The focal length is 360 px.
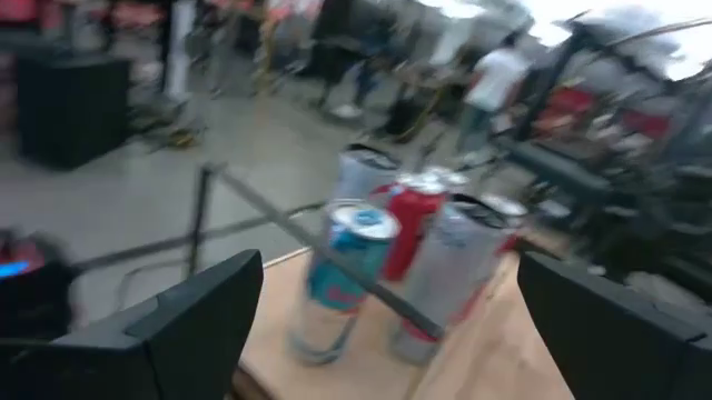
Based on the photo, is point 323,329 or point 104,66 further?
point 104,66

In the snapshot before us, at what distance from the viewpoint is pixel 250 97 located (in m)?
4.561

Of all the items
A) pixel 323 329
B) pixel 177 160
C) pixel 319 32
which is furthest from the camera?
pixel 319 32

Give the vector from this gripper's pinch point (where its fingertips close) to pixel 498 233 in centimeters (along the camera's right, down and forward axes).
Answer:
(9.8, 0.4, 17.0)

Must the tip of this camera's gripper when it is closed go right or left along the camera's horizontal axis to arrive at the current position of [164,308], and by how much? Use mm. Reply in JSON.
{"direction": "left", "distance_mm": 47}

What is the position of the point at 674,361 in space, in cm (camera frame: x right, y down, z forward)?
(5.4, 2.7, 6.1)

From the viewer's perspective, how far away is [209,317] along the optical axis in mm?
76

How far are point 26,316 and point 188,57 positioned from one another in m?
3.062

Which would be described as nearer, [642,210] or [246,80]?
[642,210]

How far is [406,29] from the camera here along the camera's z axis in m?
4.328

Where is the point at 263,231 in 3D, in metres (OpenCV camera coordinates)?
(-0.565, 0.161, 2.122)

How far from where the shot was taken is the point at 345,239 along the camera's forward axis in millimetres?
249

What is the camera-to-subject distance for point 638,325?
0.222ft

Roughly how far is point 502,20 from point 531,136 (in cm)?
357.3

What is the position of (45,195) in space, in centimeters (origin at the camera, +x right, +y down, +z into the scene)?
(-162.0, -4.9, 183.9)

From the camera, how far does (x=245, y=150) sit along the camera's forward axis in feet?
10.266

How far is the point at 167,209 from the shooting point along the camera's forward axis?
80.54 inches

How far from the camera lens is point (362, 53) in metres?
4.467

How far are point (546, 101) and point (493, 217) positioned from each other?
101.7cm

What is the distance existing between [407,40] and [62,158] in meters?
3.706

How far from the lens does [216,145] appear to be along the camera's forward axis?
3.071 metres

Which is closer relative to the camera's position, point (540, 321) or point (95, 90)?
point (540, 321)

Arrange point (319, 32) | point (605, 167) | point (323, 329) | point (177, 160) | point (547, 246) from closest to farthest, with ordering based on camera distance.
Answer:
point (323, 329), point (547, 246), point (605, 167), point (177, 160), point (319, 32)

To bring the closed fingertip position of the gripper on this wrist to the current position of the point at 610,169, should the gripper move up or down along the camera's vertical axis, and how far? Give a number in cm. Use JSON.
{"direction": "up", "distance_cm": 11.9}

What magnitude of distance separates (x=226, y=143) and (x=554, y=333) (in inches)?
131.02

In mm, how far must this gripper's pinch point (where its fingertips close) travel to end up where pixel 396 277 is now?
343

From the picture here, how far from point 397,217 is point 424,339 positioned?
136 mm
